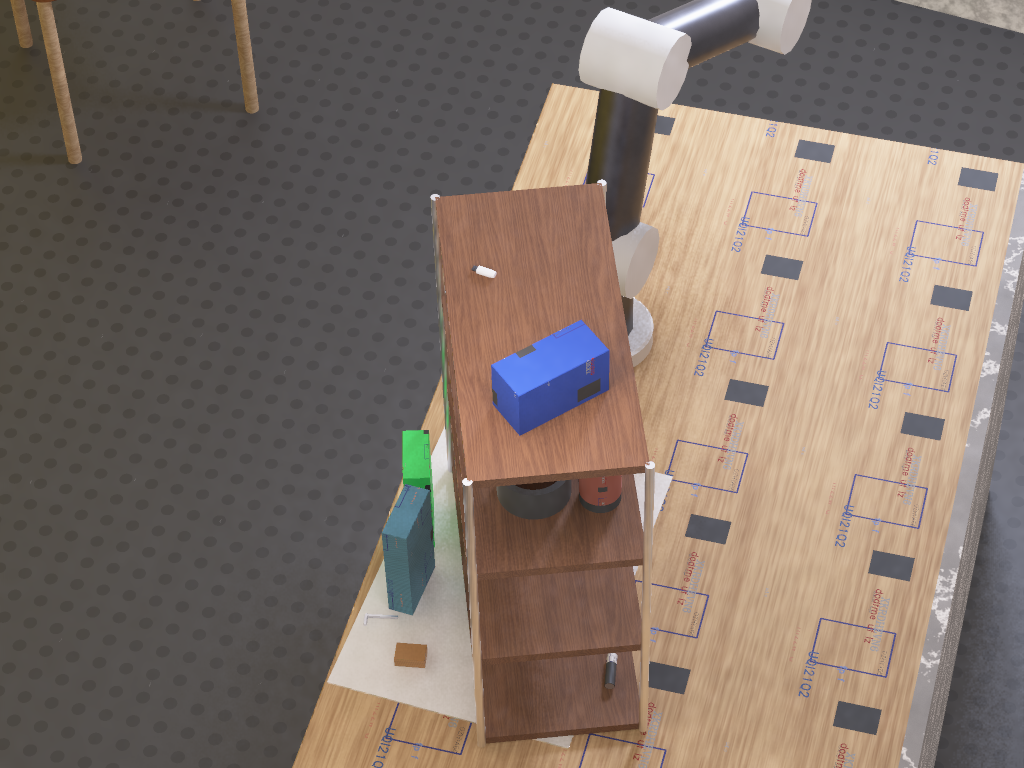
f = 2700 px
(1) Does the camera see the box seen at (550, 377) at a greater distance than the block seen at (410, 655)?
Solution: no
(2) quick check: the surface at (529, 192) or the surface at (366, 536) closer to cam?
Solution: the surface at (529, 192)
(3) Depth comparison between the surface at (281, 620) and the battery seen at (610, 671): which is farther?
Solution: the surface at (281, 620)
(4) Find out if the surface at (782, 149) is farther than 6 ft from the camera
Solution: yes
